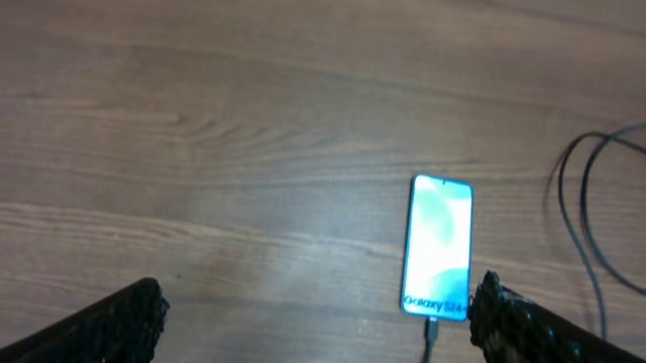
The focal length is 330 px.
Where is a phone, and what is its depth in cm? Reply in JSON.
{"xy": [440, 215], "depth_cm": 38.2}
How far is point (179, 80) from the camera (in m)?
0.391
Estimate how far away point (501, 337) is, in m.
0.085
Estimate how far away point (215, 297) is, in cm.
33.3
